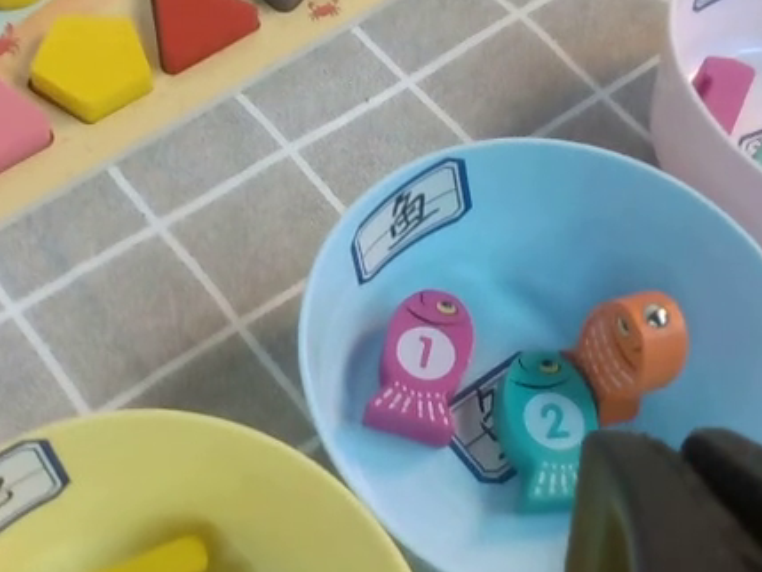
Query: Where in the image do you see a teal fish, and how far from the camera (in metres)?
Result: (542, 423), 0.272 metres
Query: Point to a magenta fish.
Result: (416, 366)
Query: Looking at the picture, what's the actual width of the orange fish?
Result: 0.029 metres
